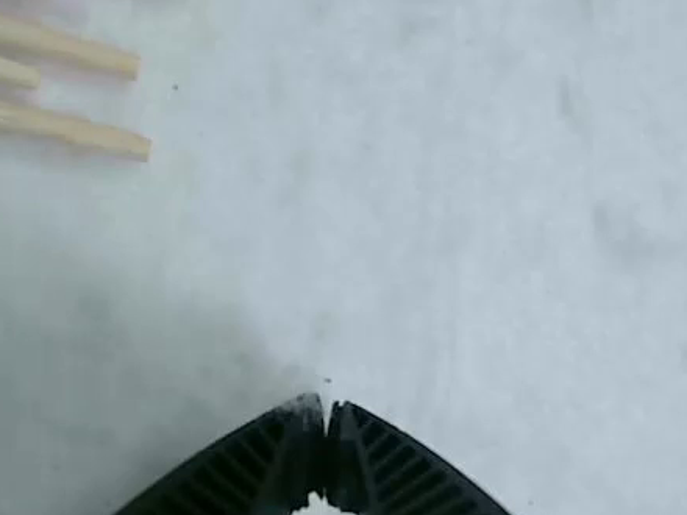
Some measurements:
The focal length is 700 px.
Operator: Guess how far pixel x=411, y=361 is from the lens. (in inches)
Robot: 6.3 inches
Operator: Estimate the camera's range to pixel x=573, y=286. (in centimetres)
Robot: 17.5 centimetres
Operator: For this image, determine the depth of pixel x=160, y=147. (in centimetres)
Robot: 14.6 centimetres
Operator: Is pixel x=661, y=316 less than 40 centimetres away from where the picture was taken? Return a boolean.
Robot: true
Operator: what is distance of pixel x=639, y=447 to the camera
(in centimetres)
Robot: 17.5 centimetres
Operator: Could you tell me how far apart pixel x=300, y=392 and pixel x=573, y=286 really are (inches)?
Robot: 2.9 inches
